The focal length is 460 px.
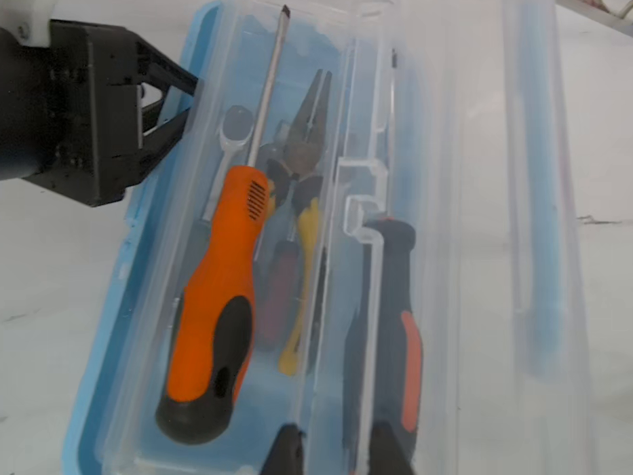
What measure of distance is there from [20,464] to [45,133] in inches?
7.27

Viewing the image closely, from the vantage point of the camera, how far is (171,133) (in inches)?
9.45

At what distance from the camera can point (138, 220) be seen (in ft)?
0.784

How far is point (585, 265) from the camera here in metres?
0.364

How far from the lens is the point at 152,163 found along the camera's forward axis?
0.746 feet

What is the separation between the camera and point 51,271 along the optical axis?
29.5cm

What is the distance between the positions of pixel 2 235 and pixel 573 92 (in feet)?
1.551

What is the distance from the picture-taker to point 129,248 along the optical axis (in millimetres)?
235

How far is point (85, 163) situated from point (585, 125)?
410 millimetres

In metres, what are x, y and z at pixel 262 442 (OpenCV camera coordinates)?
(-0.026, 0.090, 0.228)

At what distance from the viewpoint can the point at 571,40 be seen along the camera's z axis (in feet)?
1.412

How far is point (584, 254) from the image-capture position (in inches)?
14.41

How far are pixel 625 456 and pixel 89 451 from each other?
34.3 cm

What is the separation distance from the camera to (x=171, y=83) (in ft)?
0.788

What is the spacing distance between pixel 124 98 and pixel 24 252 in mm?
167

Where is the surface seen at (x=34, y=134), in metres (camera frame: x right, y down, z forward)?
(-0.110, -0.038, 0.179)

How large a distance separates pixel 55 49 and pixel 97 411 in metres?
0.149

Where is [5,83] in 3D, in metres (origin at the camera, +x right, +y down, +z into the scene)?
(-0.113, -0.053, 0.167)
